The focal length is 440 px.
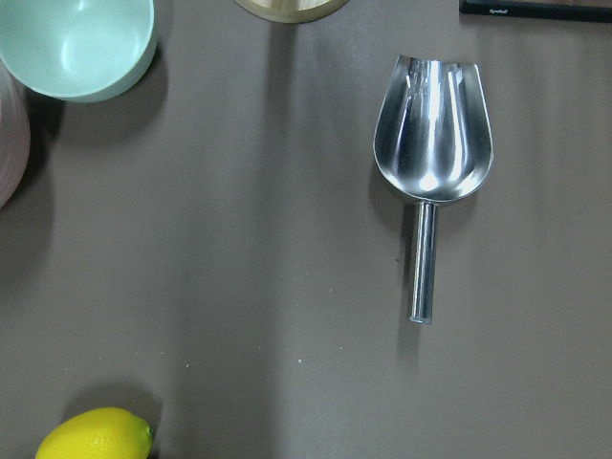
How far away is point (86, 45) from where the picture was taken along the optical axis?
409 millimetres

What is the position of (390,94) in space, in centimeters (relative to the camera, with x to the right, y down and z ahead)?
(7.0, -11.3, 37.3)

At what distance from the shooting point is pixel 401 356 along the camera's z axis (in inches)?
14.93

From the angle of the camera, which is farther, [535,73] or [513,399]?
[535,73]

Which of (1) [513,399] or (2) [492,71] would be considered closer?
(1) [513,399]

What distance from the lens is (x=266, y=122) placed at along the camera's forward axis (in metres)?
0.404

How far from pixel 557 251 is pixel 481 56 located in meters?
0.188

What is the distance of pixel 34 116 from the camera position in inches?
16.14

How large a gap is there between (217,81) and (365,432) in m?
0.337

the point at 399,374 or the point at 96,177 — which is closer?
the point at 399,374

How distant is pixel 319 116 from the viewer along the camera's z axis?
40.3 cm

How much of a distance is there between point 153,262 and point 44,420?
0.535ft

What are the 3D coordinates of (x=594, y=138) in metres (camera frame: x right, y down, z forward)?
(0.257, -0.081, 0.395)

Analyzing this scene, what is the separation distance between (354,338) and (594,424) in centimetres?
21.3

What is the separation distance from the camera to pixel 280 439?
1.226 feet

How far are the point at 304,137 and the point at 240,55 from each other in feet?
0.323

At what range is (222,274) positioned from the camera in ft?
1.279

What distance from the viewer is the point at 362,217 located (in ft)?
1.288

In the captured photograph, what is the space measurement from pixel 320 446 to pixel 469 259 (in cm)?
20.4

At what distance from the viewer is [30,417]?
380 millimetres

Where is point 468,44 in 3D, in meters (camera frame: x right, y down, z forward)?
(0.148, -0.170, 0.408)
